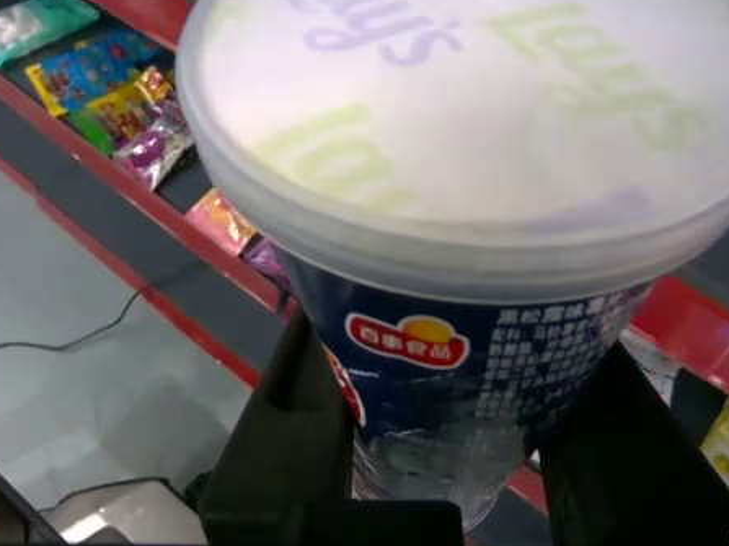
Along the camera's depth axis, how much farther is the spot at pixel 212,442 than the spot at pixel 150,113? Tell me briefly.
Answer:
23.3cm more distance.
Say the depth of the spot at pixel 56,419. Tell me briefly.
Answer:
Maybe 116.9cm.
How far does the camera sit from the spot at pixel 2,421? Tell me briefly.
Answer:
About 117.2cm from the camera.
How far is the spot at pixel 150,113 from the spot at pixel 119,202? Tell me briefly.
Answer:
Straight line: 46.7cm.
